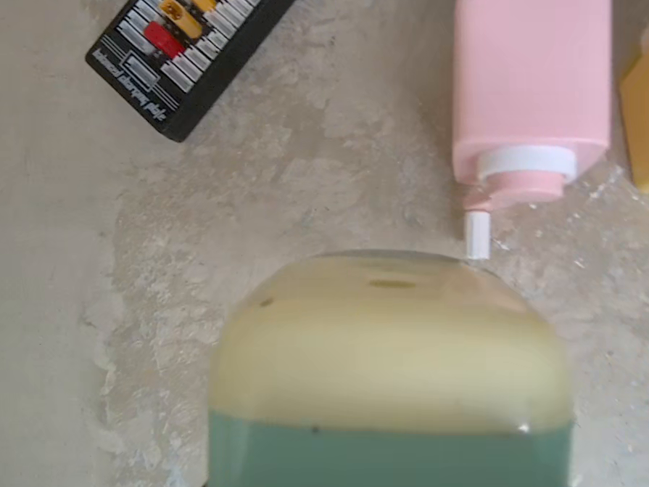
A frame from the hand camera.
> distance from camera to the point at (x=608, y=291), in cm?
21.1 cm
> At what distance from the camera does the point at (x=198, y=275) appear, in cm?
27.1 cm
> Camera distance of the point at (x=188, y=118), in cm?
26.9 cm
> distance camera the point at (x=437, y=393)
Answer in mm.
62 mm
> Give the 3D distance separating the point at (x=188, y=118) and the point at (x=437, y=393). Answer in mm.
238 mm
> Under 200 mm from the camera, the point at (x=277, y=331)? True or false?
true
